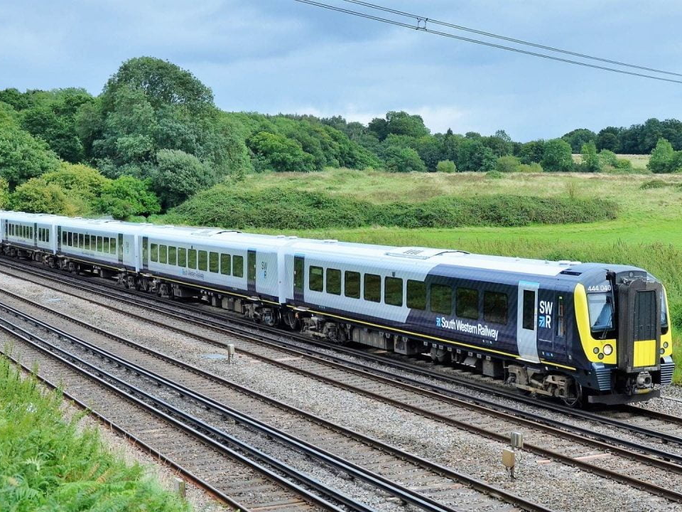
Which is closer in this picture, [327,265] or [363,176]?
[327,265]

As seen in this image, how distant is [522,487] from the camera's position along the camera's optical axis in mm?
11911

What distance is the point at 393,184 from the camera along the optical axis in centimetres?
6861

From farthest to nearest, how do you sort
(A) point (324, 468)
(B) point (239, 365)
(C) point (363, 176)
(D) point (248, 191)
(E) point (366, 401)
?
(C) point (363, 176) → (D) point (248, 191) → (B) point (239, 365) → (E) point (366, 401) → (A) point (324, 468)

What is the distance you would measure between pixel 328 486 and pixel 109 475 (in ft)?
10.5

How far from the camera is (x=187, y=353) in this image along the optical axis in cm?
2281

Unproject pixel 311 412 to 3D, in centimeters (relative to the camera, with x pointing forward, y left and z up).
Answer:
(1641, 57, -301)

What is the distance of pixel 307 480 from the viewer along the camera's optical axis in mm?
12127

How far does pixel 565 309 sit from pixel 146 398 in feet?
28.5

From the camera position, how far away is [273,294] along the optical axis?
87.1ft

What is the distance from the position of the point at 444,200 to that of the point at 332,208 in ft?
25.5

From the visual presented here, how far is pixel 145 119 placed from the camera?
2884 inches

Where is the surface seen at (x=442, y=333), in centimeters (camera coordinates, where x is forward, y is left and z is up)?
(1952, -233, -179)

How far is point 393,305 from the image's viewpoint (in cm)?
2117

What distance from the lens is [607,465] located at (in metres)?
12.9

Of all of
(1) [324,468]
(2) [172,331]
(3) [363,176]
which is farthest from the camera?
(3) [363,176]

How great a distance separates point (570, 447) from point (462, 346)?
531cm

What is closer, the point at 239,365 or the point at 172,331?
the point at 239,365

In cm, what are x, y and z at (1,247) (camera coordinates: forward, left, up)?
(5732, 2292, 60)

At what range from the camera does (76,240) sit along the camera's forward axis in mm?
43964

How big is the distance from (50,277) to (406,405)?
30633 millimetres

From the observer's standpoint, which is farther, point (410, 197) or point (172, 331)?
point (410, 197)

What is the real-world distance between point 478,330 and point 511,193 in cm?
3914
